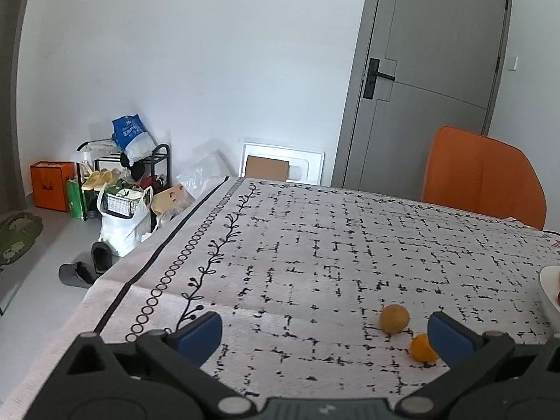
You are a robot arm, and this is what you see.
Would the gripper, opening to 61 millimetres, be too small for the small yellow-brown fruit at [393, 320]? Format: JSON
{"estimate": false}
Which way across the photo must the grey patterned cloth at [298, 267] be dragged so that it reaches the small yellow-brown fruit at [393, 320]? Answer right or left. Format: JSON
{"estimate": "right"}
Which way sideways should the white plate at [558, 315] move so that it sits halfway across the photo horizontally? Format: JSON
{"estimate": "left"}
hey, quick one: which side does the small yellow-orange fruit at [419, 352] need to scoot toward to be centred horizontally in the picture? Format: JSON
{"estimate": "left"}
Direction in the image for moving the small yellow-orange fruit at [419, 352] to the grey patterned cloth at [298, 267]? Answer up or down. Format: JSON
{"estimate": "up"}
